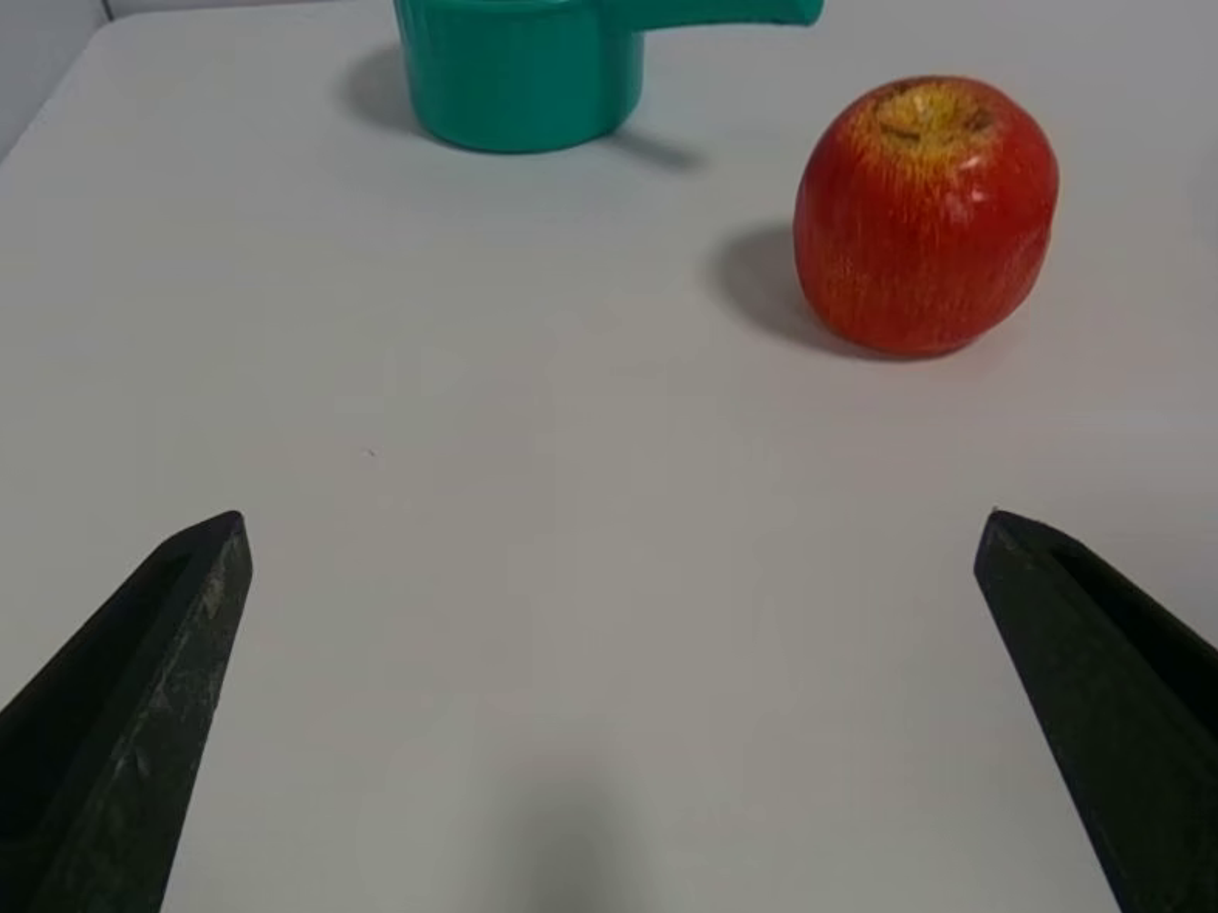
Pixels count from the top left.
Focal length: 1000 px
The z-distance from the camera to the red apple at (x=927, y=183) is 28.2 centimeters.
A grasp on the red apple at (x=927, y=183) requires a jaw opening of about 7.4 centimeters.
